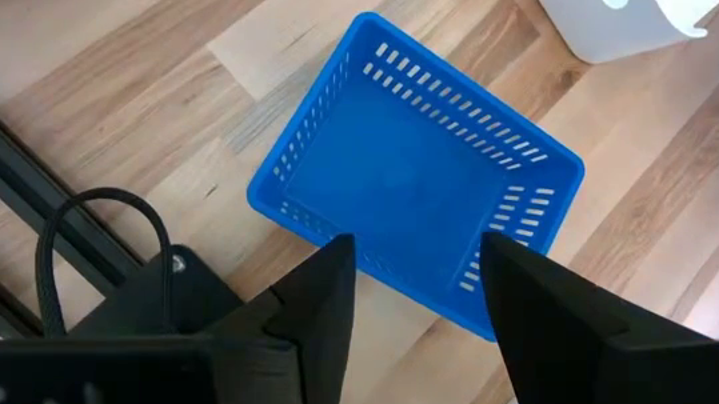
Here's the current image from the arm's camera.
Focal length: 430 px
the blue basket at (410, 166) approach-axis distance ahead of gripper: 16.6 centimetres
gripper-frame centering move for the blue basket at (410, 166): right 1.0 centimetres and down 3.2 centimetres
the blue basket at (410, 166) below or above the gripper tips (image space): above
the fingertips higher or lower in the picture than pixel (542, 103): lower
